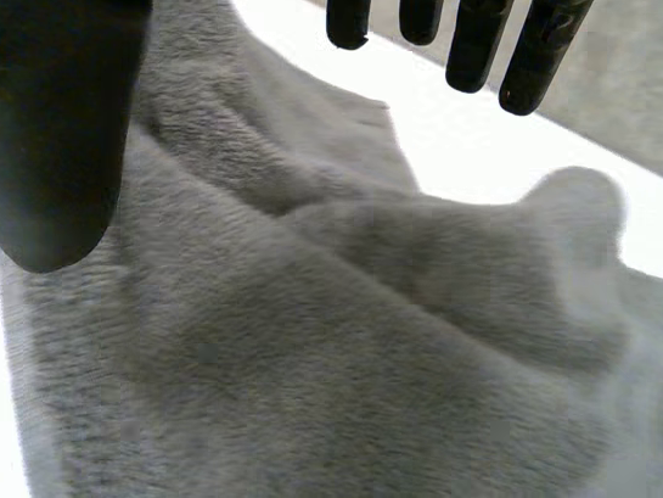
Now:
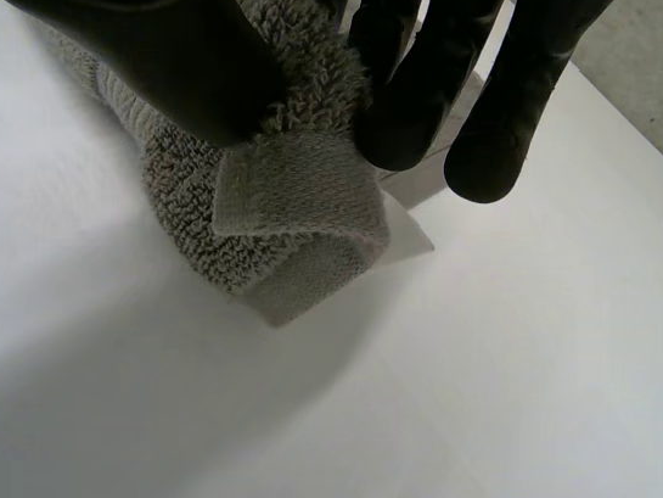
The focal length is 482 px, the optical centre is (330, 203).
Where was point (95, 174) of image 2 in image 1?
out of view
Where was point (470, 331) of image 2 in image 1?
out of view
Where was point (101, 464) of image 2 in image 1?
out of view
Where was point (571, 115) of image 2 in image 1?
out of view
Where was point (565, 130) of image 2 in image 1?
out of view
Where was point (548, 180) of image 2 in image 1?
out of view
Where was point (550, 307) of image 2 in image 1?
out of view
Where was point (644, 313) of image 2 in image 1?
out of view
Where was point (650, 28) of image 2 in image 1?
out of view
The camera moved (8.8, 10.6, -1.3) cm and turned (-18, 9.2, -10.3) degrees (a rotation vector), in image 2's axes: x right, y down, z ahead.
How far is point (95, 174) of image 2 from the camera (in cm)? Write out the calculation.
Same point in image 1: out of view, so can't triangulate
Depth by eye ≈ 17.3 cm
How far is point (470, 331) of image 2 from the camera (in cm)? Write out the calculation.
Same point in image 1: out of view, so can't triangulate
Depth by eye ≈ 22.3 cm
